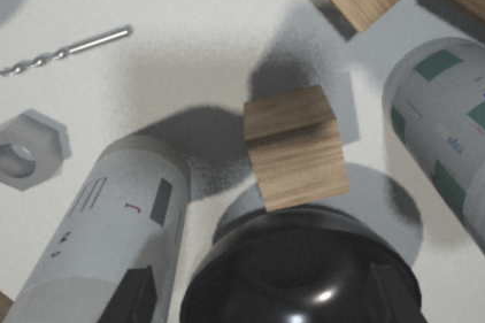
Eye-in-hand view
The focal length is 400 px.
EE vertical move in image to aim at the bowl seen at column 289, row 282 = down
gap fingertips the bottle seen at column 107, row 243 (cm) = 6
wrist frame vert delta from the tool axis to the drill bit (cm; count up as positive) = 4
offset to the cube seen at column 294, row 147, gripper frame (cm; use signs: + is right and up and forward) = [2, 1, 7]
